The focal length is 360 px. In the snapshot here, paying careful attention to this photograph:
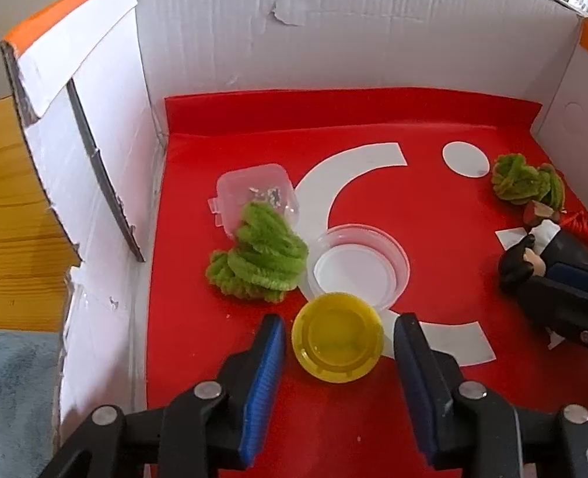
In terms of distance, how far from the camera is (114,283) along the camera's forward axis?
12.2cm

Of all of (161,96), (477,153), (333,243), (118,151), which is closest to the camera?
(118,151)

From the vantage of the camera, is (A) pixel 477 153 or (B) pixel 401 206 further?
(A) pixel 477 153

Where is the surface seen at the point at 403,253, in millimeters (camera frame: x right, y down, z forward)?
(49, 6, 156)

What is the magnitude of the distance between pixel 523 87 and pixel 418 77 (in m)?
0.084

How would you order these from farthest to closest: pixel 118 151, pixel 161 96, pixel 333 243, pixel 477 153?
pixel 477 153, pixel 161 96, pixel 333 243, pixel 118 151

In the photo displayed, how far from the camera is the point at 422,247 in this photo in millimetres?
160

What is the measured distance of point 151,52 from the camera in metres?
0.157

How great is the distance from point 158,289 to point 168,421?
79 mm

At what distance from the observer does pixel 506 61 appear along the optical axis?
0.594 ft

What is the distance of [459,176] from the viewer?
7.55 inches

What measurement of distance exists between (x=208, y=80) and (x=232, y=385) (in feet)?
0.511

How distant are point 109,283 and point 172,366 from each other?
3.8cm

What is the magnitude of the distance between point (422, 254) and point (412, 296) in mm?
24

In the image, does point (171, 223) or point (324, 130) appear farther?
point (324, 130)

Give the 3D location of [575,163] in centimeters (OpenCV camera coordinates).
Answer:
(19.3, -5.2, 18.8)

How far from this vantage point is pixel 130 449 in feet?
0.223

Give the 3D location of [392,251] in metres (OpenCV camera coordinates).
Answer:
(0.044, 0.006, 0.155)

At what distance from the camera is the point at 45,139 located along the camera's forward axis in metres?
0.076

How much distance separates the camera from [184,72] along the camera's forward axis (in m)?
0.171

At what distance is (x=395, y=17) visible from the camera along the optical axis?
0.163 metres

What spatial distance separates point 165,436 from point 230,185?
113 mm
